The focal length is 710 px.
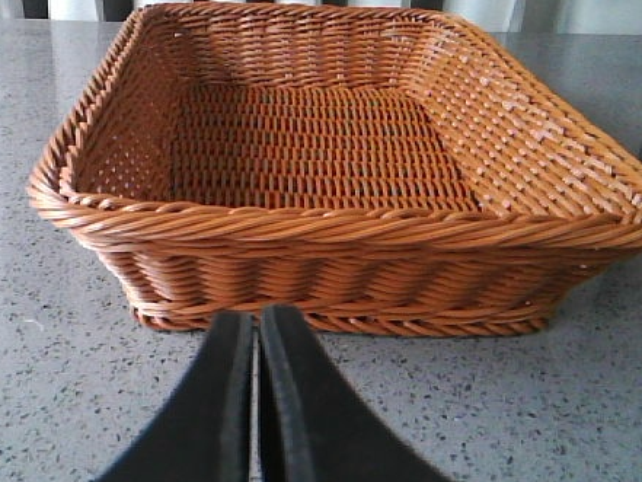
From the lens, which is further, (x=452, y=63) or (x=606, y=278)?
(x=452, y=63)

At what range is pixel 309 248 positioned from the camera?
0.804 feet

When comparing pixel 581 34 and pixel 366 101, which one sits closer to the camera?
pixel 366 101

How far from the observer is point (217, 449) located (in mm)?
74

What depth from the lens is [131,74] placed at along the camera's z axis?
39.9cm

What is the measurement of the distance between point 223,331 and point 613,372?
0.756 ft

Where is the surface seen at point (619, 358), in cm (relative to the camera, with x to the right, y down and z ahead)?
(11.8, 4.6, 30.0)

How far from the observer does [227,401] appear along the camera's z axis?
8.4 centimetres

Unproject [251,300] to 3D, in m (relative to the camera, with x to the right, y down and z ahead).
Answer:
(-0.027, 0.023, 0.281)

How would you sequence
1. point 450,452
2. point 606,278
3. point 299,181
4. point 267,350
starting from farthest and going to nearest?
point 299,181 > point 606,278 > point 450,452 > point 267,350

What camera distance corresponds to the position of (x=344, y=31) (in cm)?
52.5

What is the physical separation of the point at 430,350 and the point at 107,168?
0.516 ft

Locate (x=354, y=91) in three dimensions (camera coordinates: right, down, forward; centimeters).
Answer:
(2.5, -11.1, 52.6)

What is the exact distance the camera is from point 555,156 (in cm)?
34.3

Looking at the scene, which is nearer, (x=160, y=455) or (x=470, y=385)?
(x=160, y=455)

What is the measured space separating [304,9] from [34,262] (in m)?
0.294

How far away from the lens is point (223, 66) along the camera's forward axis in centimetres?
52.2

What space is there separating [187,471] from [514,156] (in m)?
0.329

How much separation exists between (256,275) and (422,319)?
7.2 centimetres

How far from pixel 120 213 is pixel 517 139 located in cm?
22.5

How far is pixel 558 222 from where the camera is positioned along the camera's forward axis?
25.2cm

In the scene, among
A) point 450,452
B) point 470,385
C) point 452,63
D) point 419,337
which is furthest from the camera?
point 452,63

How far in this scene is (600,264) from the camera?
10.45 inches
